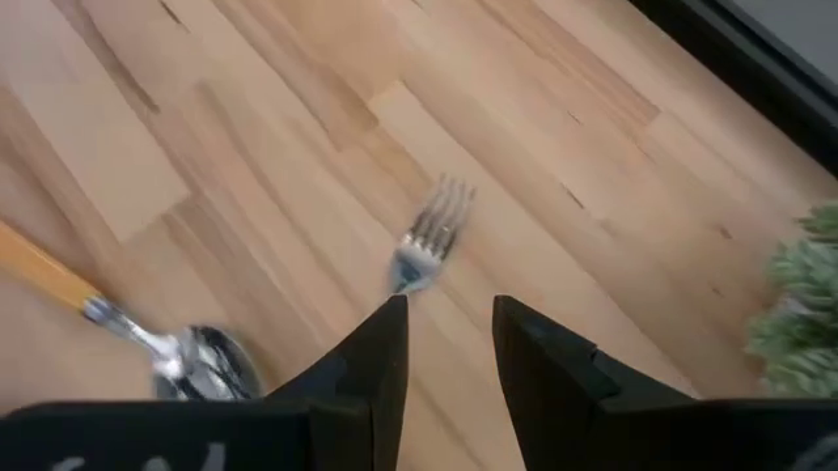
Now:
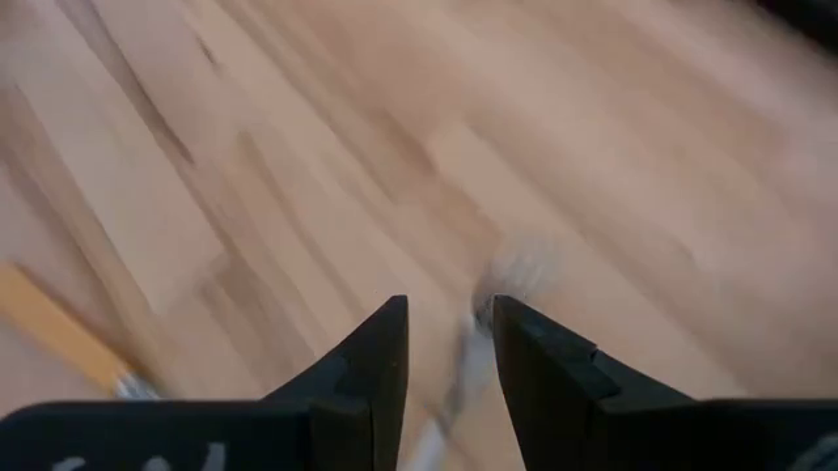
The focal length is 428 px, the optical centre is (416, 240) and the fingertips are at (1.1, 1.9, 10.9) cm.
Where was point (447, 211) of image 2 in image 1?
[385, 159]
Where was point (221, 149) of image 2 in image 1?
[181, 96]
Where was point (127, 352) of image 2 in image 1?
[93, 277]
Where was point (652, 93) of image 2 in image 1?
[559, 70]
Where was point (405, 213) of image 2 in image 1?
[349, 159]
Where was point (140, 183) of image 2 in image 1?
[102, 126]
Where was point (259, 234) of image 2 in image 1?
[221, 177]
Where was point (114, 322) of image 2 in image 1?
[80, 251]
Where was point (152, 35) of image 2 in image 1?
out of view
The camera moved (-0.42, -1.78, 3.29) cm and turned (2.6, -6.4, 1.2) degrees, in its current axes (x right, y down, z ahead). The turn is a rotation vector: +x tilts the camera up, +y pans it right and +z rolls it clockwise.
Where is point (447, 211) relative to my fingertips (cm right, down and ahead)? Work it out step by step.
Match in image 1: (385, 159)
Lens distortion: small
Corrected for the turn = (385, 159) rotated by (-2.6, 6.4, -1.2) degrees = (431, 179)
Shift in y = 179 − 211 = -32 px
Pixels from centre = 179 − 240 = -61 px
Depth = (focal length × move down − pixels from centre × move ahead) ÷ shift = (428 × (-1.78) − (-61) × 3.29) ÷ (-32) = (-761.84 − (-200.69)) ÷ (-32) = -561.15 ÷ (-32) = 17.5 cm
Right of the camera = (x − centre x) × depth ÷ focal length = (447 − 416) × 17.5 ÷ 428 = 1.3 cm
Down from the camera = (y − centre y) × depth ÷ focal length = (211 − 240) × 17.5 ÷ 428 = -1.2 cm
Offset = (right, down, depth) − fingertips = (1.3, -1.2, 17.5) − (1.1, 1.9, 10.9) = (0.2, -3.1, 6.6) cm
Would closing now pinch that exact spot? no
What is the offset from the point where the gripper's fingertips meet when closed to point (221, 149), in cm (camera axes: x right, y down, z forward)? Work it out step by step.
Match in image 1: (181, 96)
Lens distortion: small, but there's too little parallax to triangulate reliably
Depth by eye ≈ 20.5 cm
Right of the camera = (x − centre x) × depth ÷ focal length = (221 − 416) × 20.5 ÷ 428 = -9.3 cm
Down from the camera = (y − centre y) × depth ÷ focal length = (149 − 240) × 20.5 ÷ 428 = -4.4 cm
Offset = (right, down, depth) − fingertips = (-9.3, -4.4, 20.5) − (1.1, 1.9, 10.9) = (-10.4, -6.3, 9.6) cm
Would closing now pinch that exact spot? no
